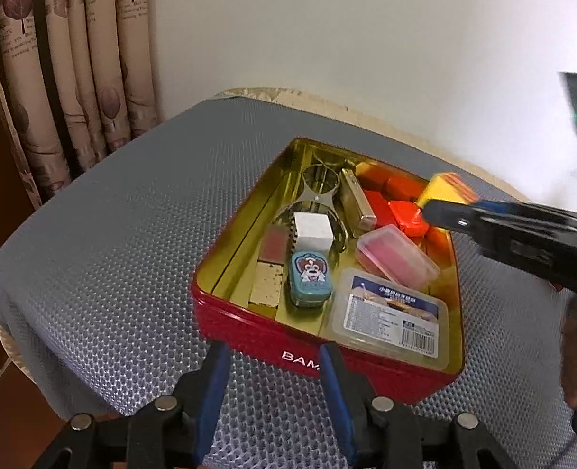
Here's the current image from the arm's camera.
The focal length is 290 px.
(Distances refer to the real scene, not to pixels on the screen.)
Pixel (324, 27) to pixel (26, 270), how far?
Estimated: 61.6 cm.

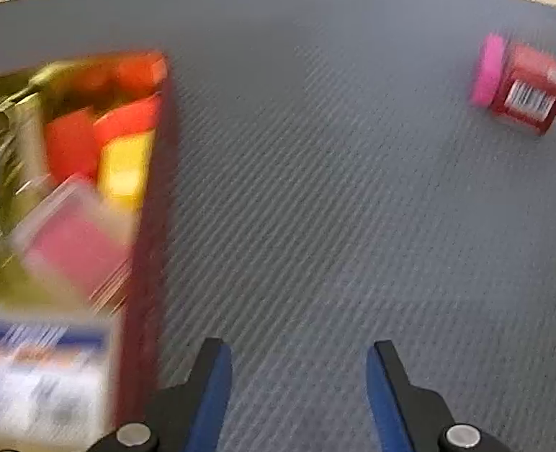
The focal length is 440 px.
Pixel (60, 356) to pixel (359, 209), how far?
Estimated: 16.6 cm.

